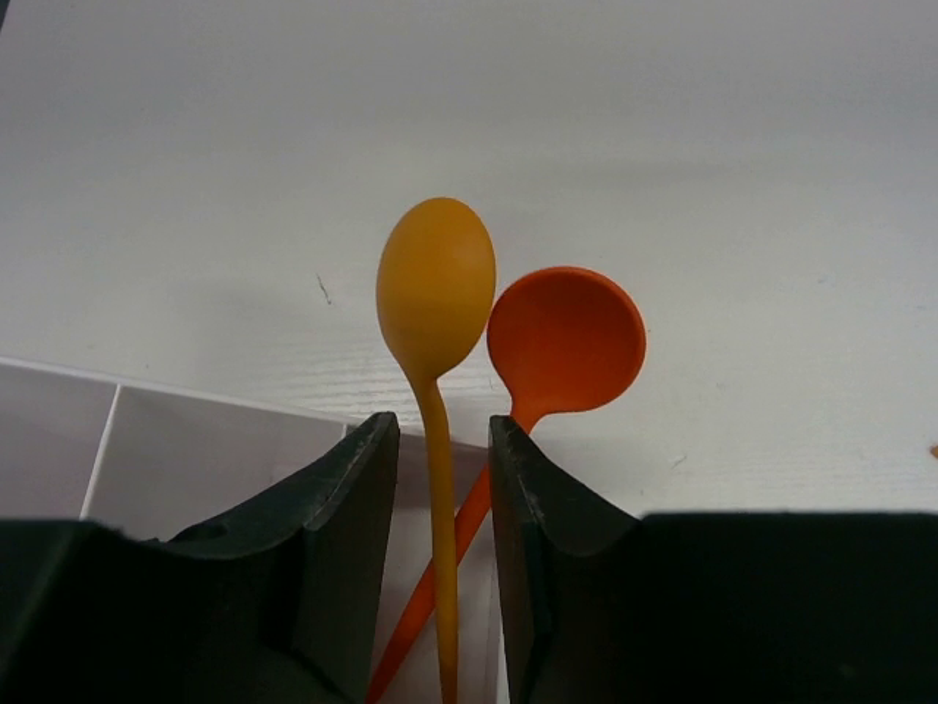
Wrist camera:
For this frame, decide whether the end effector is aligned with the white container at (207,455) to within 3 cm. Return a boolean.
False

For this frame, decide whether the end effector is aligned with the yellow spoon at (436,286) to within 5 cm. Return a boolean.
True

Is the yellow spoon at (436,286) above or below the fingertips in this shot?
Above

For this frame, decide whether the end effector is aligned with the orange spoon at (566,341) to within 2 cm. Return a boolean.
False

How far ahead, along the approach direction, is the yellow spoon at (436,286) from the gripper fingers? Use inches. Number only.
0.5

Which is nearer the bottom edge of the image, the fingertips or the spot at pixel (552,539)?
The spot at pixel (552,539)

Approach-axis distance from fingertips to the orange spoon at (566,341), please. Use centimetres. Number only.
1.6

